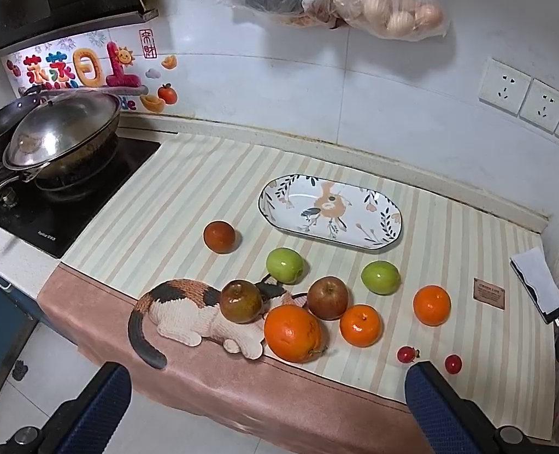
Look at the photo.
Input: Of the wok seen at (57,139) and the surface at (124,444), which has the smaller depth?
Output: the wok seen at (57,139)
Input: What is the depth value of the surface at (7,110)?
Output: 0.826 m
Input: What's the depth to the surface at (266,265)?
Output: 0.532 m
Input: Between the empty oval flowered plate seen at (286,216) and the surface at (136,310), what's closest to the camera?
Output: the surface at (136,310)
Input: For the surface at (519,97) and the surface at (50,106), whose distance to the camera is larger?
Output: the surface at (50,106)
Input: I'd like the distance from the camera to the surface at (477,98).
Output: 0.521 m
